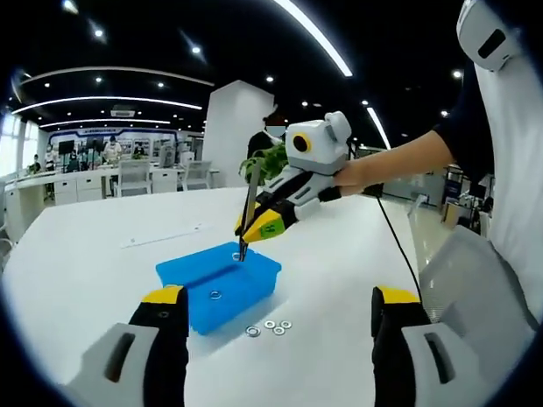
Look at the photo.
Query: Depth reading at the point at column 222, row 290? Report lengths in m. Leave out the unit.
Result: 0.275
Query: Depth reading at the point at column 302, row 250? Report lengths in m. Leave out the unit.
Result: 0.460
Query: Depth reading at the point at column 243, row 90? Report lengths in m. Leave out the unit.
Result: 3.168
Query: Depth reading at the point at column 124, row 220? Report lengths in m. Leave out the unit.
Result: 0.481
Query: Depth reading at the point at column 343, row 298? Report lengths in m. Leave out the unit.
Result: 0.278
